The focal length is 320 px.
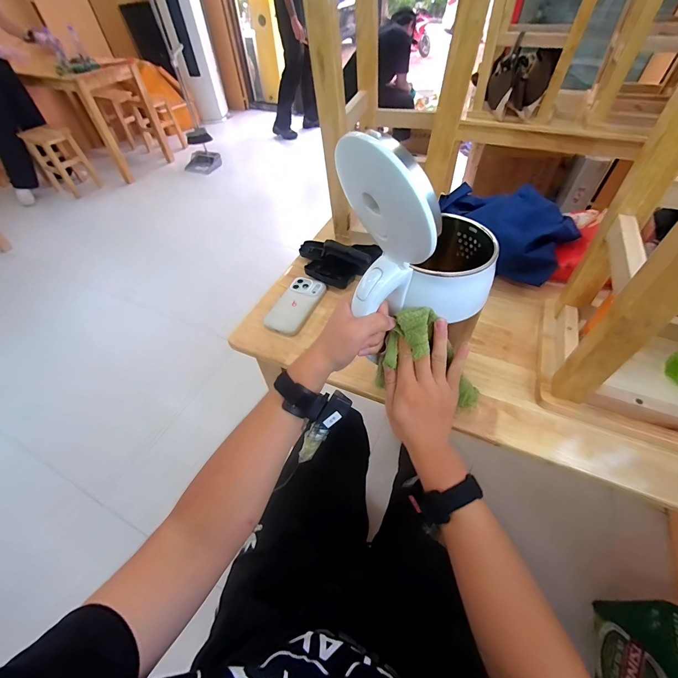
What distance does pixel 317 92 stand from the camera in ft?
1.756

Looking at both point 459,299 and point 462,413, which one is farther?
point 462,413

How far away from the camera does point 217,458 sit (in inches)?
15.16

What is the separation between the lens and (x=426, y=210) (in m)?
0.244

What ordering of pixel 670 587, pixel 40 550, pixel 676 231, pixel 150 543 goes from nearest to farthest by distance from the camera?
pixel 676 231 → pixel 150 543 → pixel 670 587 → pixel 40 550

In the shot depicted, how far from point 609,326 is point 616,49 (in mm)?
1474

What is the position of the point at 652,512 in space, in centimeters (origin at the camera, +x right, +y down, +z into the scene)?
(90.6, 50.1, 91.2)

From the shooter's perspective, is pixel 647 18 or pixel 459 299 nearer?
pixel 459 299

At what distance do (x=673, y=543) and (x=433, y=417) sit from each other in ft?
3.599

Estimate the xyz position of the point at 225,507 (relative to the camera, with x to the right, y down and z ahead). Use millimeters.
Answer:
(-128, 191, 359)

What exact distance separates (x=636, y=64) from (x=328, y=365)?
1505 mm

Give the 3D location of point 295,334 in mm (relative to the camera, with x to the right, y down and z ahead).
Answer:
(-85, -9, 608)

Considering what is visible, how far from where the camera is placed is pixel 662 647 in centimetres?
65.7

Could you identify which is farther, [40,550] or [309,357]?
[40,550]

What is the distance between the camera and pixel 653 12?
94.7cm

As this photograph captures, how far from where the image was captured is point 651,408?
0.425 metres

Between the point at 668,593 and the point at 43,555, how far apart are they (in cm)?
271.0

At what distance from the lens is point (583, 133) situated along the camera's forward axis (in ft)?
3.852

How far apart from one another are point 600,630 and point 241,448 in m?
1.103

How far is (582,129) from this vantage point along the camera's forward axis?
1158 mm

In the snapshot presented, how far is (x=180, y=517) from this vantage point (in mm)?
354

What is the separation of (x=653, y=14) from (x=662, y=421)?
4.261 feet

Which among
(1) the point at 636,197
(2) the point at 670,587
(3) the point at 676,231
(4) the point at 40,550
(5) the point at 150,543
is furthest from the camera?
(4) the point at 40,550
